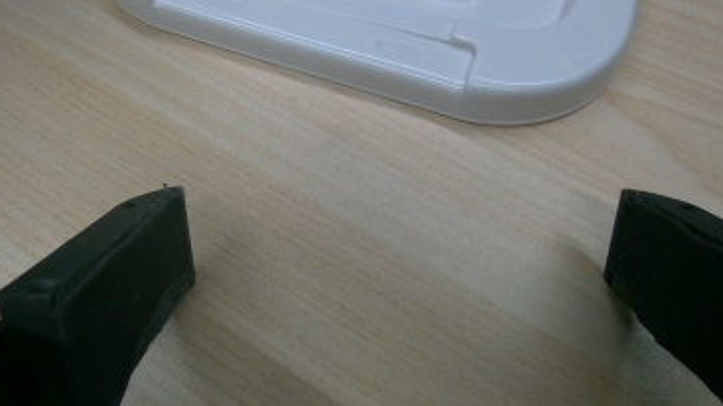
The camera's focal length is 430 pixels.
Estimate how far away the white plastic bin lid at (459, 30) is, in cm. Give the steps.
Real size ≈ 13.0 cm
Endpoints: (170, 30), (629, 30)
Size in the image = 629 − 170 = 459 px
Distance from the camera = focal length × real size ÷ size in the image = 430 × 13.0 ÷ 459 = 12.2 cm
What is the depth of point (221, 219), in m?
0.10
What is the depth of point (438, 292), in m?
0.10
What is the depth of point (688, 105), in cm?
11.8
